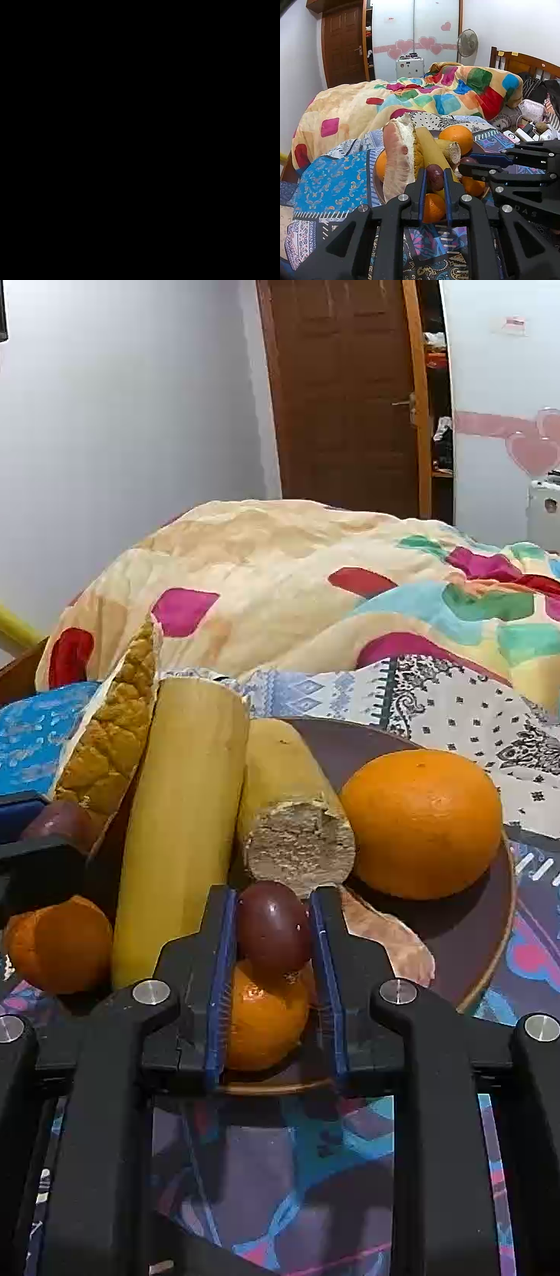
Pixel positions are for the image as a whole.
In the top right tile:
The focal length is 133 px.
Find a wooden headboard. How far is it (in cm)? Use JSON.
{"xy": [532, 64], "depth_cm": 89.1}
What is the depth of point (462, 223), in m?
0.066
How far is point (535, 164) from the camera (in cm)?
12.1
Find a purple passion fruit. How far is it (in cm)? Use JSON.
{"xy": [434, 176], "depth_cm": 11.5}
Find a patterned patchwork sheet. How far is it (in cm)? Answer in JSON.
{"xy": [327, 184], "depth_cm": 18.0}
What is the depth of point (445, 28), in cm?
154.8
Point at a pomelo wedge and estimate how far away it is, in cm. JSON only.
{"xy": [398, 155], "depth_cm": 13.6}
